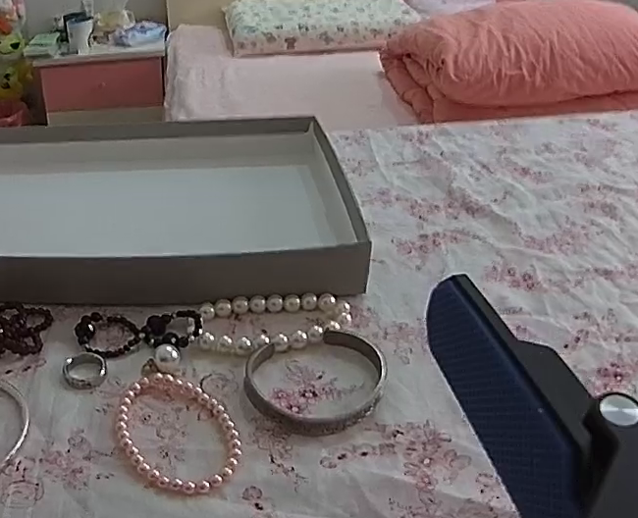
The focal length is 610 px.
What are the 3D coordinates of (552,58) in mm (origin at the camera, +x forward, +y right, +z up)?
(1214, 529, 401)

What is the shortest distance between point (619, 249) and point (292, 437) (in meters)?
0.26

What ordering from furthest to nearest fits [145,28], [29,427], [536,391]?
[145,28] > [29,427] > [536,391]

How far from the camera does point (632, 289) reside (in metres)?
0.34

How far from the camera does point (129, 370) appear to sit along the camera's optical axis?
287 mm

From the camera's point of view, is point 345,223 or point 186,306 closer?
point 186,306

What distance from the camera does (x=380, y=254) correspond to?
38.2 cm

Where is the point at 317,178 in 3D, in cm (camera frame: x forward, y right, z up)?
(46.3, -0.1, 6.2)

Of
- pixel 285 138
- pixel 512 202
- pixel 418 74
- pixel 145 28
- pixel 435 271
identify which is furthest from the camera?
pixel 145 28

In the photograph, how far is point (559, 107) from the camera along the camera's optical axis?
1257 millimetres

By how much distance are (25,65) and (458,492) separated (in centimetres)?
214.3

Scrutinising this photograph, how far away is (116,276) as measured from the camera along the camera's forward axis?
0.31 metres

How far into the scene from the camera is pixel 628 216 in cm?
41.9

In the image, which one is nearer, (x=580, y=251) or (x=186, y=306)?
(x=186, y=306)

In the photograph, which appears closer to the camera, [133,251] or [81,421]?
[81,421]

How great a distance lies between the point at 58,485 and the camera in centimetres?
22.2

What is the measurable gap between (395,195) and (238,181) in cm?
12.0

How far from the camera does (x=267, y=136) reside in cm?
49.5

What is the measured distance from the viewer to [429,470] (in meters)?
0.24

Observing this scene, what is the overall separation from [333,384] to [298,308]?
61mm

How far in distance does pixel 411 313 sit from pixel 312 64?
60.04 inches

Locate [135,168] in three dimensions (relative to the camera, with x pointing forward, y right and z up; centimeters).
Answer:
(47.0, -14.7, 7.2)

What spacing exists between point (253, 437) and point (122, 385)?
70 mm
